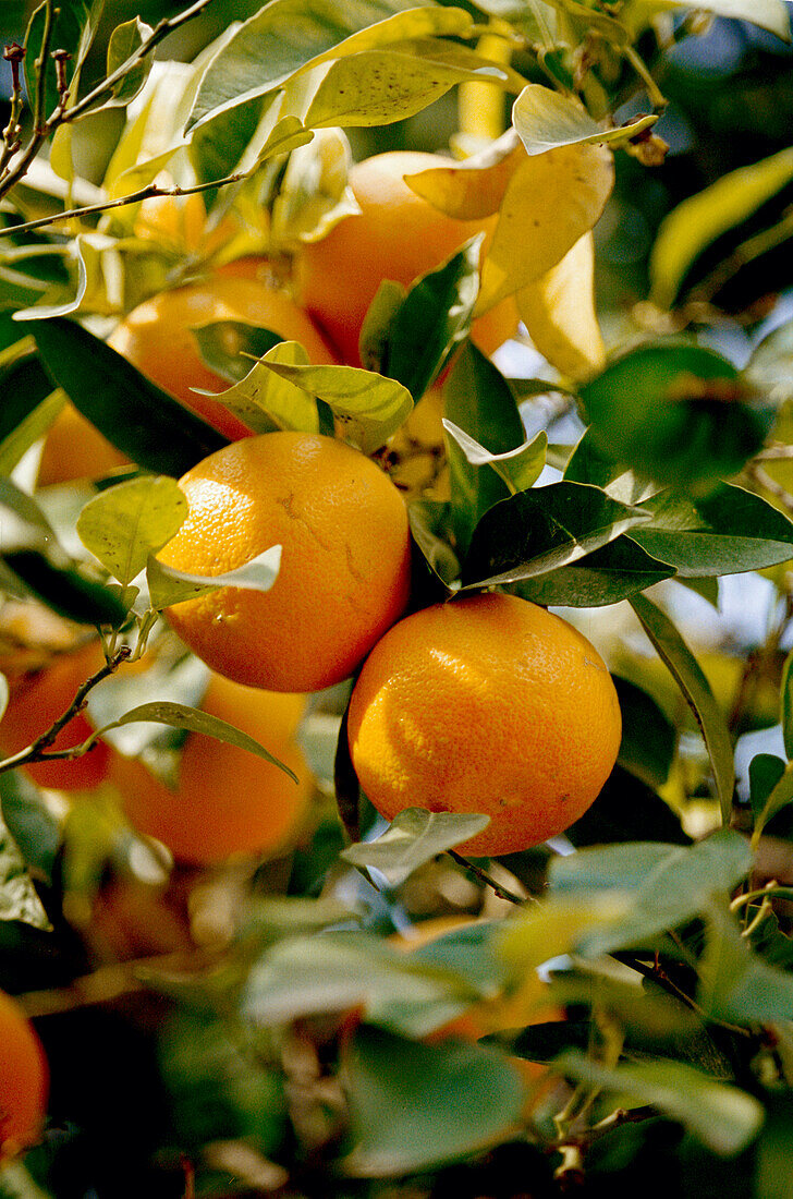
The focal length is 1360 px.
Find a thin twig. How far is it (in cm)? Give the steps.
Location: (488, 879)
Edge pixels: (447, 849), (525, 906)
Apparent size = √((525 - 447)² + (906 - 849)²) = 97 px
Real size ≈ 2.7 cm
Depth = focal length · real size / apparent size = 1360 · 2.7 / 97 = 37.9 cm
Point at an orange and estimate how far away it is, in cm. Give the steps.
Location: (487, 718)
Edge pixels: (352, 692), (618, 747)
Apparent size = √((618 - 352)² + (747 - 692)²) = 272 px
Real size ≈ 7.6 cm
Depth = focal length · real size / apparent size = 1360 · 7.6 / 272 = 38.0 cm
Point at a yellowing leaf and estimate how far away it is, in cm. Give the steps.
Location: (544, 217)
Edge pixels: (477, 313), (596, 146)
Apparent size = √((596 - 477)² + (313 - 146)²) = 205 px
Real size ≈ 6.7 cm
Depth = focal length · real size / apparent size = 1360 · 6.7 / 205 = 44.4 cm
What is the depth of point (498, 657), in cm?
37.7
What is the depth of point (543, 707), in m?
0.37
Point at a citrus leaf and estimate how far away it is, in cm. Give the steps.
Location: (693, 694)
Edge pixels: (645, 596), (729, 816)
Apparent size = √((729 - 645)² + (816 - 596)²) = 235 px
Real size ≈ 7.4 cm
Depth = focal length · real size / apparent size = 1360 · 7.4 / 235 = 42.8 cm
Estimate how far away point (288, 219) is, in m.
0.48
